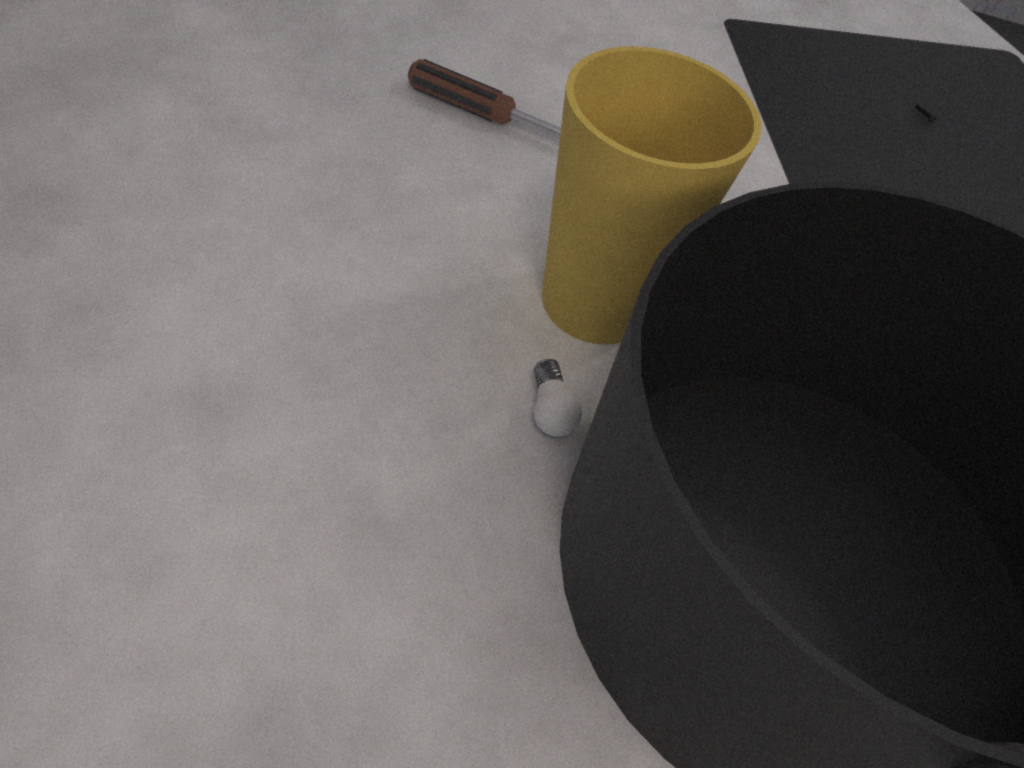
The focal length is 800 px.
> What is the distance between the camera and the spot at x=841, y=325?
Looking through the camera, the spot at x=841, y=325 is about 0.347 meters away.
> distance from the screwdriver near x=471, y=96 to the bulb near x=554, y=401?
A straight line from the screwdriver near x=471, y=96 to the bulb near x=554, y=401 would be 0.219 meters long.
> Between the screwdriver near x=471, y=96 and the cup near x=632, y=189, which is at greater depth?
Ranking the screwdriver near x=471, y=96 and the cup near x=632, y=189 by depth, the farther comes out as the screwdriver.
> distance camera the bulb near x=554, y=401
The scene depth at the bulb near x=554, y=401 is 0.334 meters.
